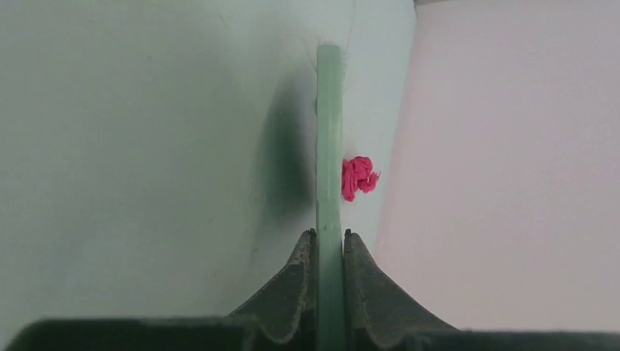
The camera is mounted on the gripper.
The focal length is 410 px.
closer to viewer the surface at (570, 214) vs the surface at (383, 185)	the surface at (570, 214)
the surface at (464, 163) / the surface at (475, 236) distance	82 mm
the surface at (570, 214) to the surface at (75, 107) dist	390 mm
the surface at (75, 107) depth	127 mm
